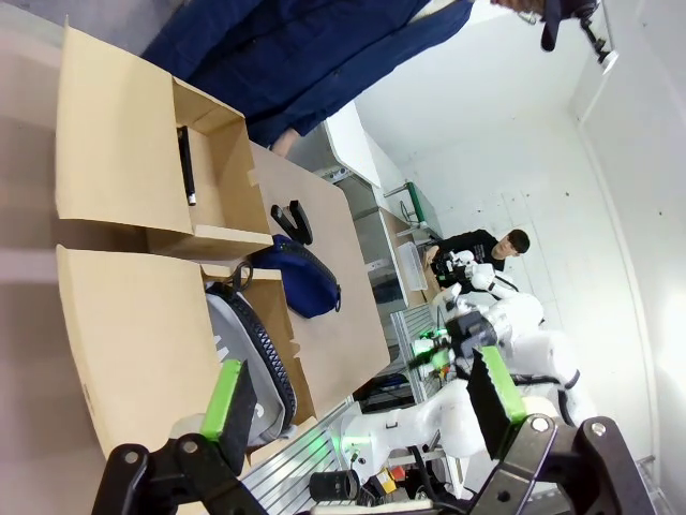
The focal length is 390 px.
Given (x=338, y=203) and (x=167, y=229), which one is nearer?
(x=167, y=229)

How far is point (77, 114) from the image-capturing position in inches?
11.80

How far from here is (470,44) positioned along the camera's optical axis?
2295 millimetres

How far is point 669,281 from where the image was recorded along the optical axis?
89.05 inches

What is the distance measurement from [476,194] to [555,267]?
97.9 cm

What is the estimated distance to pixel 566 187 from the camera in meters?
3.08

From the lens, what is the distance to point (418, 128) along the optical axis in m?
3.20

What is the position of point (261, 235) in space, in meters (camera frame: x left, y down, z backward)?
(0.122, -0.041, -0.566)

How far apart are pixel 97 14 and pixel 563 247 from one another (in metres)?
3.59

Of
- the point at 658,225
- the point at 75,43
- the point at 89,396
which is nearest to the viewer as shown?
the point at 89,396

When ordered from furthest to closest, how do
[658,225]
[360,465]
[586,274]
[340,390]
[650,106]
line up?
[586,274] → [658,225] → [650,106] → [360,465] → [340,390]

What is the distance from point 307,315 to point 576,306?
297.9cm

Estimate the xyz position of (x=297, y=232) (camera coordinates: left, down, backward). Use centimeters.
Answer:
(10.4, -7.0, -88.1)

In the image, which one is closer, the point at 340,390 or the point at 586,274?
the point at 340,390

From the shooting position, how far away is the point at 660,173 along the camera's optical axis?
2137 mm

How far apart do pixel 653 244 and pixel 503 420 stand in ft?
11.05

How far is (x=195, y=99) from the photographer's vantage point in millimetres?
541

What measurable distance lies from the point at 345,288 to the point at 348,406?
366 millimetres

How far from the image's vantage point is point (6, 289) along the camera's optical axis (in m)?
0.27

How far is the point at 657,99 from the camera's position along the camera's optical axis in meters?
1.91

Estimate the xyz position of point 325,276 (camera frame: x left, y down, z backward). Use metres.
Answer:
(0.035, 0.026, -0.770)

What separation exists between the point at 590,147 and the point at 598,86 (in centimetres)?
63.5

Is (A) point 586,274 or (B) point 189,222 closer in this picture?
(B) point 189,222
